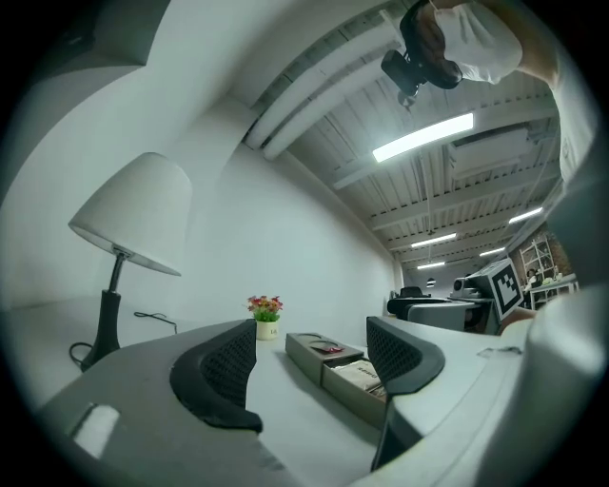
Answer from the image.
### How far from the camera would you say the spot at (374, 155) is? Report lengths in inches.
51.9 inches.

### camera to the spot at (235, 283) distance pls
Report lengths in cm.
99.3 centimetres.

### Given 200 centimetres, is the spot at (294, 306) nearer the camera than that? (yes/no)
Yes.

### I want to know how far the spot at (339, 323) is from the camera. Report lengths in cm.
176.3 centimetres.

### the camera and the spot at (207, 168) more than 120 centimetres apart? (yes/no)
No.

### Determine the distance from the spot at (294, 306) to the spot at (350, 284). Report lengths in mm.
1141 millimetres.

